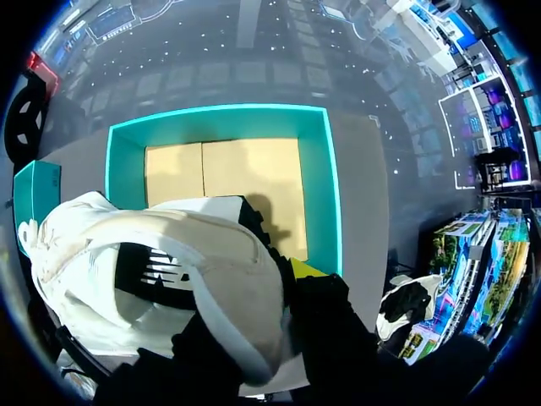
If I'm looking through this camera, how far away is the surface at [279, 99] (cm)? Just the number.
40.2
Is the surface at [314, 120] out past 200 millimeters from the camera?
Yes
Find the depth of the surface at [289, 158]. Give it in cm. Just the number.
38.9
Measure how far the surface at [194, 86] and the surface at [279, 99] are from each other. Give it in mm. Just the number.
218
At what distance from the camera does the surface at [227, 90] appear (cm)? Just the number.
37.3
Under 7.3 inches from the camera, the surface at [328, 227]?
No
